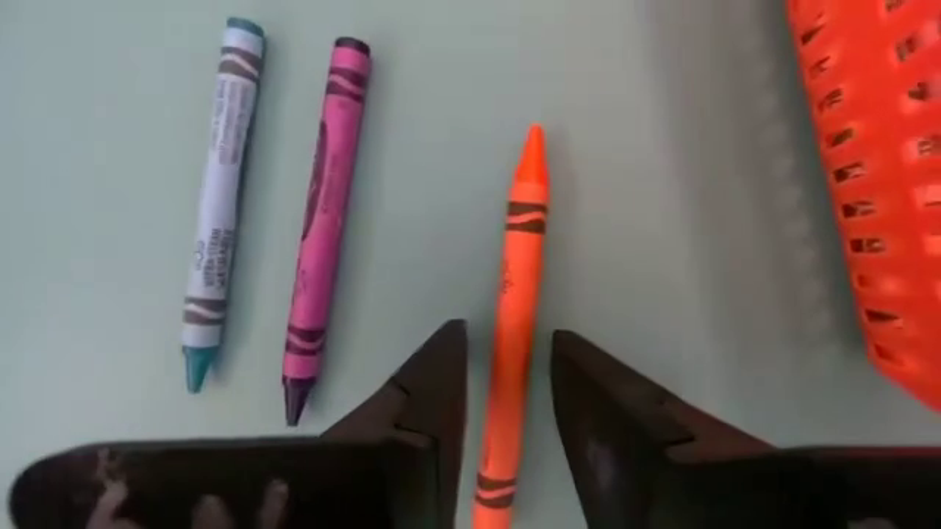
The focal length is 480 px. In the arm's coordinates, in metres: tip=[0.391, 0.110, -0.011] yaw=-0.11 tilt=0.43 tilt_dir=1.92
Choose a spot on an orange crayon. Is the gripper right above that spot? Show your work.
Orange crayon: pixel (513, 279)
Spot straight below the gripper: (524, 349)
Error right in the image ≈ -0.001 m
Error up in the image ≈ 0.016 m
Image right, in the arm's axes = (cos(yaw), sin(yaw)) = (cos(-0.11), sin(-0.11)) = (0.994, -0.110)
Image up, in the arm's axes = (-sin(yaw), cos(yaw)) = (0.110, 0.994)
Move = error right * image right + error up * image up = -0.001 * (0.994, -0.110) + 0.016 * (0.110, 0.994) = (0.001, 0.016) m
Goal = tip + move = (0.391, 0.110) + (0.001, 0.016) = (0.392, 0.126) m
Length of the move = sqrt(0.001^2 + 0.016^2) = 0.016 m
Lined up (within 0.02 m)? 0.016 < 0.02, so yes
